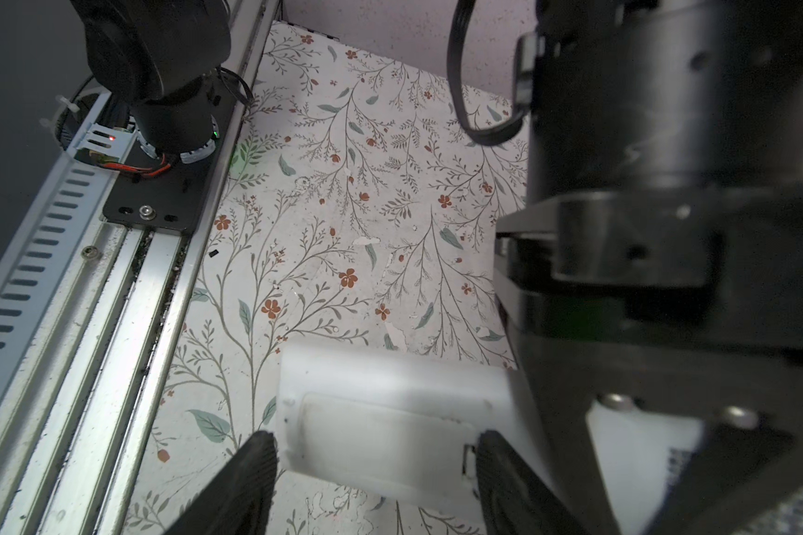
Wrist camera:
**Question:** Is the aluminium rail located at <126, 313> farther than 400 mm from the gripper's fingertips by straight-line distance? (Y/N)
**Answer:** N

**Question:** When the aluminium rail located at <126, 313> is moved to the rectangular battery cover located at <382, 430>, does it go right or left in the photo?
**Answer:** Right

**Question:** If the aluminium rail located at <126, 313> were pushed to the rectangular battery cover located at <382, 430>, would it move closer to the viewer or farther from the viewer?
**Answer:** Closer

